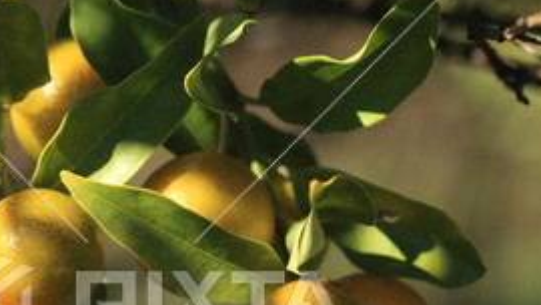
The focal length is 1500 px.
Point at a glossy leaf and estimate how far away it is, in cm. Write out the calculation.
Position in the image: (173, 237)
Opposite edges: (63, 177), (281, 269)
Apparent size = sqrt((281 - 63)^2 + (269 - 177)^2) = 237 px
Actual size: about 4.3 cm
Distance from the camera = focal length * actual size / apparent size = 1500 * 4.3 / 237 = 27.2 cm
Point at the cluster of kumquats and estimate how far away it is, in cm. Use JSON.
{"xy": [69, 241], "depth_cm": 27.7}
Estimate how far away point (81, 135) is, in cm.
28.3
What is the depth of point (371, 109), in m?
0.29
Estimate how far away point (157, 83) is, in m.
0.28
